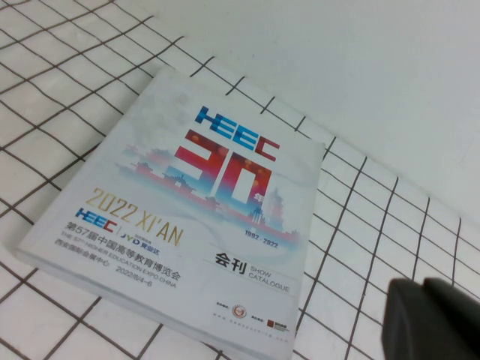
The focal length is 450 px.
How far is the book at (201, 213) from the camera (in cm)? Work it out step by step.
Real span ≈ 21.3 cm
Edges: (87, 160), (304, 262)
Span in pixels = sqrt((304 - 87)^2 + (262 - 160)^2) = 240 px
Distance from the camera = focal length * real span / span in pixels = 450 * 21.3 / 240 = 39.9 cm
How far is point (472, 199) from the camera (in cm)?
58.7
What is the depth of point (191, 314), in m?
0.341
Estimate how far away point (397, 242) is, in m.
0.523
